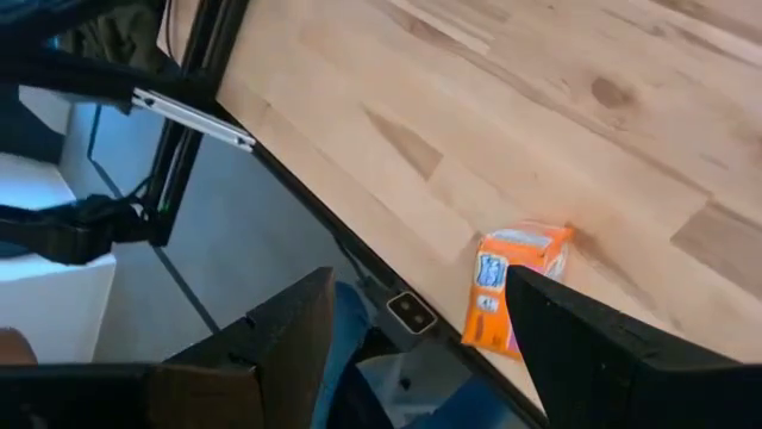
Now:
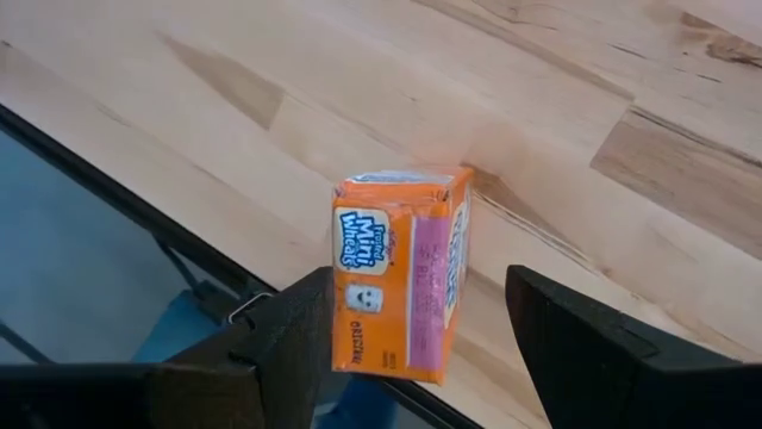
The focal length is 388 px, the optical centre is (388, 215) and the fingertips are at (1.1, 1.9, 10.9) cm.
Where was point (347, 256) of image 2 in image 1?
[481, 279]
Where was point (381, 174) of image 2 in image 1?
[507, 233]
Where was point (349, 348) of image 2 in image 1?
[474, 331]
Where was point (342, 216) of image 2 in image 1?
[481, 256]
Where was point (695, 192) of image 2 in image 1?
out of view
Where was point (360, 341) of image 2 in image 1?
[481, 328]
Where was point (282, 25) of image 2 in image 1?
[448, 112]
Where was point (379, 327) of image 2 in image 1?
[493, 321]
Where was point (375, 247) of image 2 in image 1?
[498, 276]
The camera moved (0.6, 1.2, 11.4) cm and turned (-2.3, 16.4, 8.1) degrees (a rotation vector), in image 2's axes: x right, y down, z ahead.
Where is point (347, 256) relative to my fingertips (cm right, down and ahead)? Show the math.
In image 1: (481, 279)
Lens distortion: small
Corrected for the turn = (481, 279) rotated by (2.3, -16.4, -8.1) degrees = (375, 256)
Disparity in x = 375 − 347 = 28 px
Pixels from centre = 375 − 388 = -13 px
Depth = (focal length × move right − pixels from centre × move ahead) ÷ disparity = (388 × 0.6 − (-13) × 11.4) ÷ 28 = (232.8 − (-148.2)) ÷ 28 = 381 ÷ 28 = 13.6 cm
Right of the camera = (x − centre x) × depth ÷ focal length = (347 − 388) × 13.6 ÷ 388 = -1.4 cm
Down from the camera = (y − centre y) × depth ÷ focal length = (256 − 215) × 13.6 ÷ 388 = 1.4 cm
Offset = (right, down, depth) − fingertips = (-1.4, 1.4, 13.6) − (1.1, 1.9, 10.9) = (-2.5, -0.5, 2.7) cm
Would the fingertips close on that exact spot? no
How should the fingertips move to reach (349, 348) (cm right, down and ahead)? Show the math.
In image 1: (474, 331)
Lens distortion: small
Corrected for the turn = (474, 331) rotated by (2.3, -16.4, -8.1) degrees = (375, 306)
Disparity in y = 306 − 348 = -42 px
Pixels from centre = 306 − 215 = 91 px
Depth = (focal length × move down − pixels from centre × move ahead) ÷ disparity = (388 × 1.2 − 91 × 11.4) ÷ (-42) = (465.6 − 1037.4) ÷ (-42) = -571.8 ÷ (-42) = 13.6 cm
Right of the camera = (x − centre x) × depth ÷ focal length = (349 − 388) × 13.6 ÷ 388 = -1.4 cm
Down from the camera = (y − centre y) × depth ÷ focal length = (348 − 215) × 13.6 ÷ 388 = 4.7 cm
Offset = (right, down, depth) − fingertips = (-1.4, 4.7, 13.6) − (1.1, 1.9, 10.9) = (-2.5, 2.8, 2.7) cm
Would the fingertips close on that exact spot? no
